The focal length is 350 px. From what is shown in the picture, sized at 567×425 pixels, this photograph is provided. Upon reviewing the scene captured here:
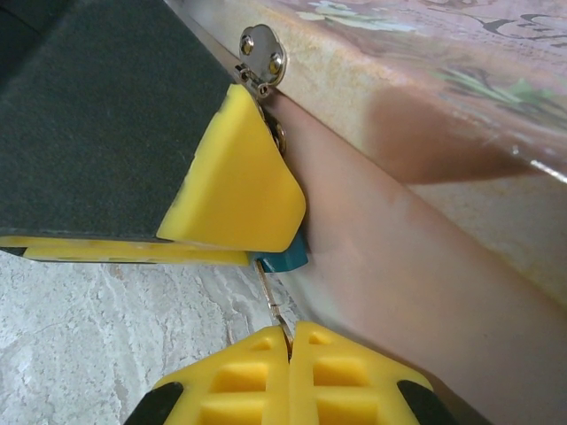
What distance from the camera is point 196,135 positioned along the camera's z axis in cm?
6.3

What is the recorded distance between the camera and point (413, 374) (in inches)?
2.59

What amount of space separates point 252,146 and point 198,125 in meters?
0.012

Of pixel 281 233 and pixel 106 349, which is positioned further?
pixel 106 349

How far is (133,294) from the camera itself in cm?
19.9

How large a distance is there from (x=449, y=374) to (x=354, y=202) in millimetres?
39

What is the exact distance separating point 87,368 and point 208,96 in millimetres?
175

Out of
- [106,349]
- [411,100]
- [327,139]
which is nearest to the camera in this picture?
[411,100]

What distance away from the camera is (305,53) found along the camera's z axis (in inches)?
2.84

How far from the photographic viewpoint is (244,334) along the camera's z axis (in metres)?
0.178

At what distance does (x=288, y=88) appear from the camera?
8.0 centimetres

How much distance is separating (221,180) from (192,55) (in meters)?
0.023

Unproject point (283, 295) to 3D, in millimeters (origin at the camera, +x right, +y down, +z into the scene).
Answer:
(-1, 44, 185)

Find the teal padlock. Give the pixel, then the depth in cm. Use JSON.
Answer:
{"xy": [288, 258], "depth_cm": 9.3}

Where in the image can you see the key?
(275, 305)

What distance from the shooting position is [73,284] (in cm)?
20.8

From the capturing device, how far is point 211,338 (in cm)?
17.9

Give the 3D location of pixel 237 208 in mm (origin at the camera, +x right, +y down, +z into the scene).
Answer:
(-10, -1, 72)

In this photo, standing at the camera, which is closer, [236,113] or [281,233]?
[236,113]
